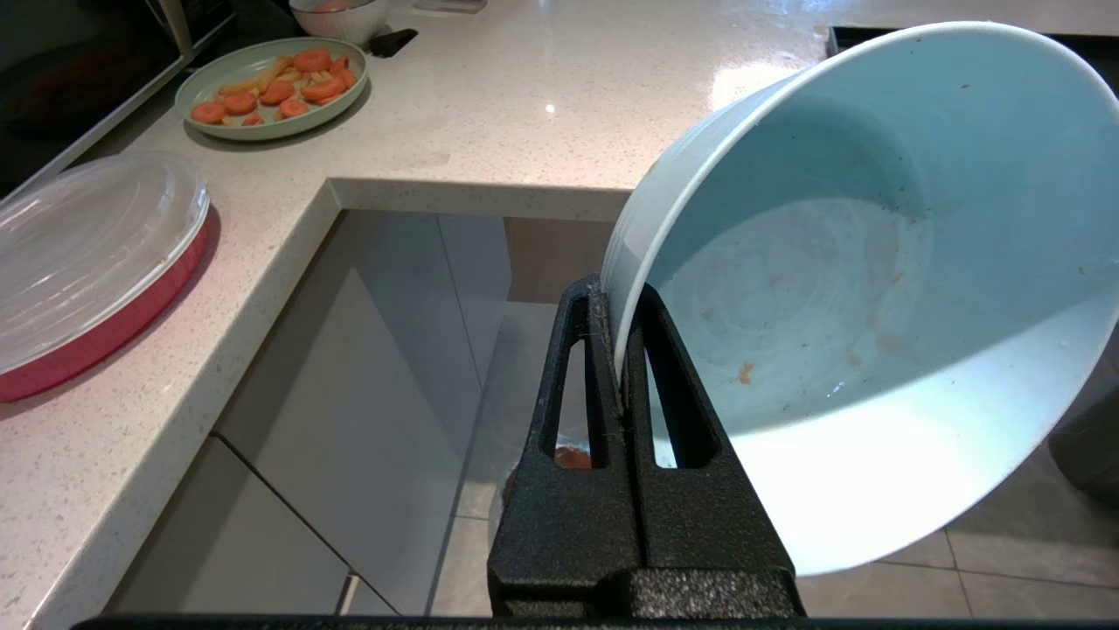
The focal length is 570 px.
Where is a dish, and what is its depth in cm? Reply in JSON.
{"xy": [254, 71], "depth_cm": 63.8}
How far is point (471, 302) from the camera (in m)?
1.057
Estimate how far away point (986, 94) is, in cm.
14.0
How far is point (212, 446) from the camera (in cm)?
42.2
